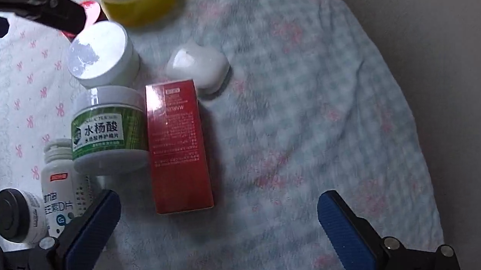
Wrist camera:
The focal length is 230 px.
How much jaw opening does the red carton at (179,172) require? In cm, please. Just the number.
4
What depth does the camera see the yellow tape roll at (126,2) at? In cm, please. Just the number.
19
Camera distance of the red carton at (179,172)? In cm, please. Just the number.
16
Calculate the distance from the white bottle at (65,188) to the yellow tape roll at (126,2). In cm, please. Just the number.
18
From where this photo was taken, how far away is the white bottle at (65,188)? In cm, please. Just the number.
15
